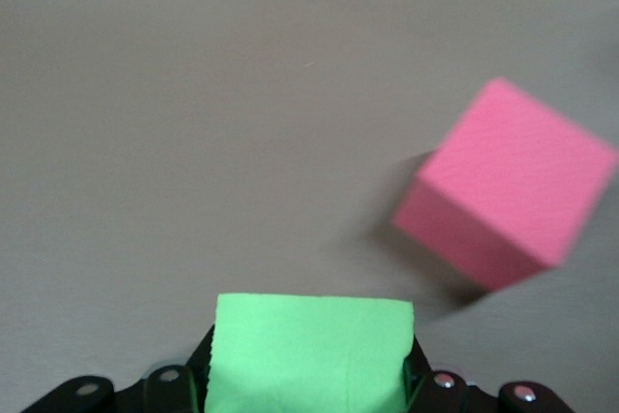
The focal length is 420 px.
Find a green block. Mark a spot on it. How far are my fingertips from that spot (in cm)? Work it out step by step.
Where the fingertips would meet: pixel (313, 350), depth ≈ 16.4 cm
Green block: pixel (306, 372), depth ≈ 11.6 cm
Forward = object depth - fingertip depth = 11.6 - 16.4 = -4.8 cm
Right of the fingertips ≈ 0.1 cm
Down from the fingertips ≈ -1.2 cm
Straight-line distance = √(forward² + right² + down²) = √((-4.8)² + 0.1² + (-1.2)²) = 4.9 cm
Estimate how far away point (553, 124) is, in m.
0.168
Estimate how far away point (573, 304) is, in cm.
20.5
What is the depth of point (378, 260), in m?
0.208
